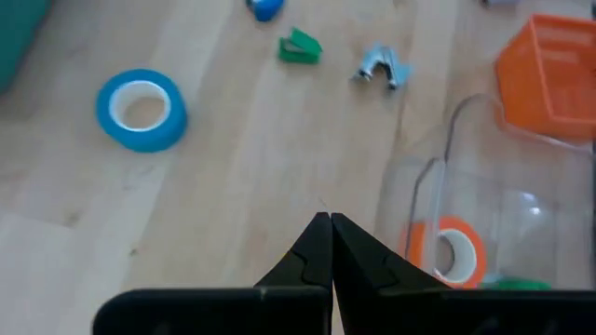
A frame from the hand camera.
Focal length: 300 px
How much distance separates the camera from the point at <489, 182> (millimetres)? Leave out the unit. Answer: 301
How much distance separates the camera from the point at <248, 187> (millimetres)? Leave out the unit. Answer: 254
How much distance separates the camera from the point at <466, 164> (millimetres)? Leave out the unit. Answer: 300
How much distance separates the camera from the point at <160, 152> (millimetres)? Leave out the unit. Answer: 247
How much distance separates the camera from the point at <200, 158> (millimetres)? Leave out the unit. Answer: 252
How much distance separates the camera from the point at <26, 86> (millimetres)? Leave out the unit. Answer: 239
